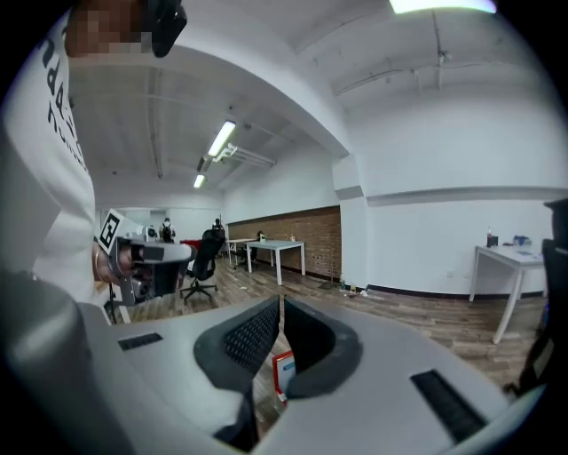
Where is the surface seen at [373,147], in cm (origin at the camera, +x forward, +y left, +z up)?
(163.6, -137.8, 126.1)

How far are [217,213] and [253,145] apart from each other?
3780 mm

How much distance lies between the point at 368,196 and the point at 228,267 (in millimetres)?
3791

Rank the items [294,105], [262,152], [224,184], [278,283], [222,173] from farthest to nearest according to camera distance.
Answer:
[224,184], [222,173], [262,152], [278,283], [294,105]

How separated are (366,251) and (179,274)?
2.16 meters

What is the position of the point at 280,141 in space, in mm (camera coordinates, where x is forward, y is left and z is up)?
(2906, 72, 2147)

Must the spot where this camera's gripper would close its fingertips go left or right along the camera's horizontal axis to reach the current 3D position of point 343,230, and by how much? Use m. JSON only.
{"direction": "right", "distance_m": 0.978}

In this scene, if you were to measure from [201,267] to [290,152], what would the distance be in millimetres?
2994

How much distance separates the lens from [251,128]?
2.43 m

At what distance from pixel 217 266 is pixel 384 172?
447.1cm

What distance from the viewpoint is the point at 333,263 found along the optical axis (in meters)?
2.40

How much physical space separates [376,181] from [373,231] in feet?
2.47

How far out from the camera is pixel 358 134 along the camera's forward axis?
69.20 inches

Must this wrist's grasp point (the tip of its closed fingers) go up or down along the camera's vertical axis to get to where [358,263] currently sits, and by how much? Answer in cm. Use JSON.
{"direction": "down", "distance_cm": 45.7}

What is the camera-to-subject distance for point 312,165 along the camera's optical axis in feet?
8.26

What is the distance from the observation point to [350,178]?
1787 millimetres

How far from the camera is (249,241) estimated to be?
13.025ft

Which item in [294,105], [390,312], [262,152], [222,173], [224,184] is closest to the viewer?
[294,105]

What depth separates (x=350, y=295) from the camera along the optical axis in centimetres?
178.2

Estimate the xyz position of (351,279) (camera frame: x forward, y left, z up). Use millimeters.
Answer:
(1962, -1097, -791)

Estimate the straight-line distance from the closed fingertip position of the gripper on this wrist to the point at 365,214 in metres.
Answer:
2.11

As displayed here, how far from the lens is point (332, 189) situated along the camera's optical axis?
2257mm

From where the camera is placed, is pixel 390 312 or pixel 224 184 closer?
pixel 390 312

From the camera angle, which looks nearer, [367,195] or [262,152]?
[367,195]

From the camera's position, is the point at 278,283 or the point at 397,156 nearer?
the point at 397,156

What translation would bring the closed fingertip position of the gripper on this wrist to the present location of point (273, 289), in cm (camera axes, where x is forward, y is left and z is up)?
(212.0, 15.3, -97.1)

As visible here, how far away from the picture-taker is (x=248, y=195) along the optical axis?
4.38 metres
